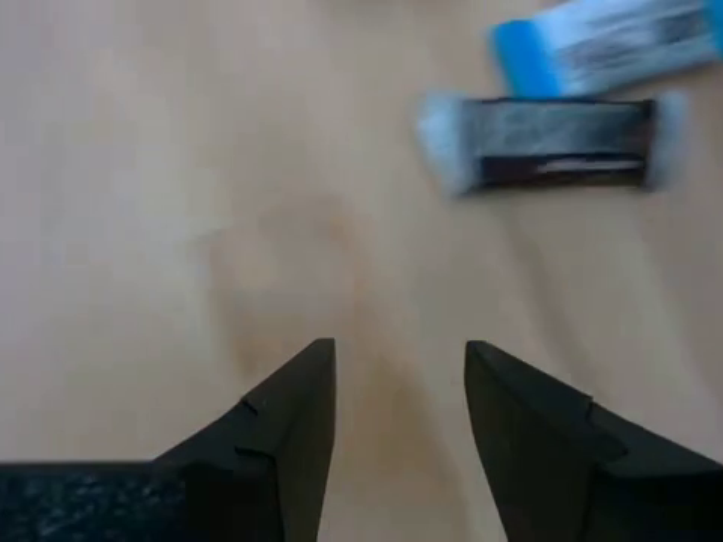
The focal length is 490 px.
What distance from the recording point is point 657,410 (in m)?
0.154

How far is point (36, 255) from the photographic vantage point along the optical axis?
0.383ft

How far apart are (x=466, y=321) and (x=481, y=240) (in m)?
0.025

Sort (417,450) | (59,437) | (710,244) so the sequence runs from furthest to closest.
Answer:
(710,244) > (417,450) > (59,437)

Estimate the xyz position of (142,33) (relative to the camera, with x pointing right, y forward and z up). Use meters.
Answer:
(-0.059, 0.131, 0.064)

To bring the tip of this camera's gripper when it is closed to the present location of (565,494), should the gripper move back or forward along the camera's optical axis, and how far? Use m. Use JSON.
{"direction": "back", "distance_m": 0.044}

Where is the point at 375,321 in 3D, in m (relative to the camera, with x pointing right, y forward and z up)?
(0.004, 0.135, -0.014)

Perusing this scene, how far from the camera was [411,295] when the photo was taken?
0.139 meters

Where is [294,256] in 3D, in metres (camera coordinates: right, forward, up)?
(-0.018, 0.132, 0.004)

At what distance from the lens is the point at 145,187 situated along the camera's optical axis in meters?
0.125

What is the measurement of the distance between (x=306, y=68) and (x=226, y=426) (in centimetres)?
11.0

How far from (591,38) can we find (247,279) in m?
0.129

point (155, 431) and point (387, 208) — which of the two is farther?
point (387, 208)

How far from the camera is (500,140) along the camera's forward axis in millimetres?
140

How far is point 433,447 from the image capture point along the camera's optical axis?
0.134 meters

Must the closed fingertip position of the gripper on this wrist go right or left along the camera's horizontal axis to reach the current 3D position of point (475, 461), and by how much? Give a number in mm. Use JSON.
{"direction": "right", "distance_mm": 23}

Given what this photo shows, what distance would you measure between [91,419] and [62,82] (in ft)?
0.280

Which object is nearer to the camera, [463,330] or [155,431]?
[155,431]

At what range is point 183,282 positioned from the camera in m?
0.124

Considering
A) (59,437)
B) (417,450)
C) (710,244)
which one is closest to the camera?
(59,437)

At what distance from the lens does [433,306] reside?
140 millimetres

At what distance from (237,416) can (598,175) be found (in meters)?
0.131

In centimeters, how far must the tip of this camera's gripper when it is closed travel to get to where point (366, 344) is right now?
2.6

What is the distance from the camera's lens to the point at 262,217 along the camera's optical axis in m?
0.132

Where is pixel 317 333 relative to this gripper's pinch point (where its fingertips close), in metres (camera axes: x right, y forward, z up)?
(-0.021, 0.022, 0.003)

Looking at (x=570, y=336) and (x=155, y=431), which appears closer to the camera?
(x=155, y=431)

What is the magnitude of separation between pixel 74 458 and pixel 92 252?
4.9 centimetres
